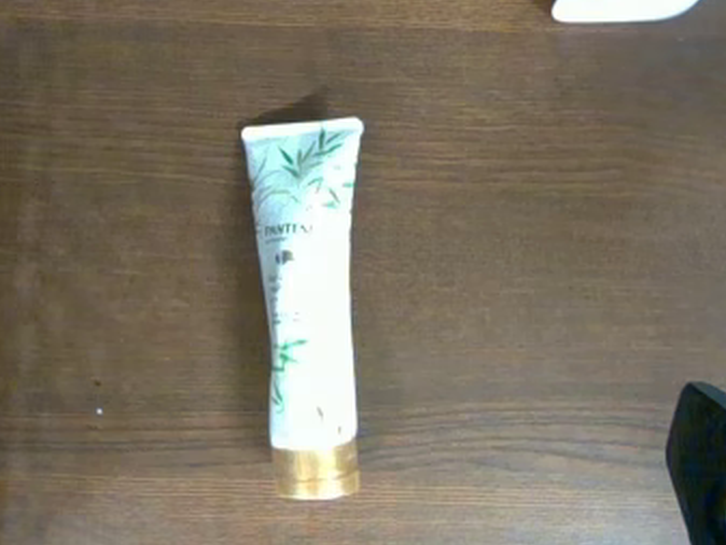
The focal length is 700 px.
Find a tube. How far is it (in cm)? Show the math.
Position in the image: (300, 156)
Opposite edges: (301, 122), (336, 496)
Size in the image = sqrt((336 - 301)^2 + (496 - 122)^2) = 376 px
True size ≈ 21.1 cm
Distance = focal length * true size / size in the image = 700 * 21.1 / 376 = 39.3 cm
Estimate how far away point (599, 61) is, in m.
0.453
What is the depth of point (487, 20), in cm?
45.5
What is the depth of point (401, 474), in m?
0.419
